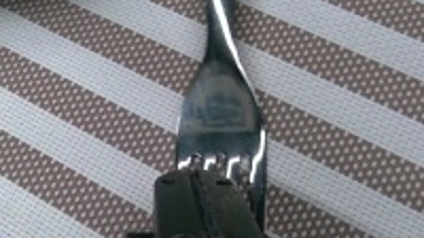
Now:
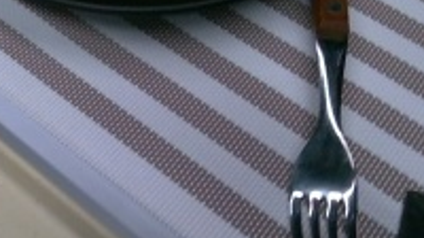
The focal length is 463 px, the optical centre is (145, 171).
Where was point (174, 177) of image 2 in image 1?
[35, 187]
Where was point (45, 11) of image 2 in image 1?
out of view
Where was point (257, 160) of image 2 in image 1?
[139, 144]
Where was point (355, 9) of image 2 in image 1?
out of view
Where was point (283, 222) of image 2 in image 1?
hidden
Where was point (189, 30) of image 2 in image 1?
out of view
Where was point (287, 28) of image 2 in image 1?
out of view
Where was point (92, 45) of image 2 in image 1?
out of view
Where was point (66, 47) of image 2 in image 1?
out of view
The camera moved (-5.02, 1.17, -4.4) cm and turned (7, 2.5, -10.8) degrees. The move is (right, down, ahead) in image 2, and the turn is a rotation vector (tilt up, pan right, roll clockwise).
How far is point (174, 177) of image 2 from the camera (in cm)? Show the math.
Match in image 1: (35, 187)
Lens distortion: small
Without the rotation = (35, 187) rotated by (-7, -2.5, 10.8) degrees = (6, 221)
Shift in x = 6 − 174 = -168 px
Pixels from centre = 6 − 145 = -139 px
Depth = (focal length × move right − pixels from centre × move ahead) ÷ shift = (463 × (-5.02) − (-139) × (-4.4)) ÷ (-168) = (-2324.26 − 611.6) ÷ (-168) = -2935.86 ÷ (-168) = 17.5 cm
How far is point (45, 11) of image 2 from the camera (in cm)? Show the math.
Match in image 1: out of view, so can't triangulate
Depth by eye ≈ 20.4 cm
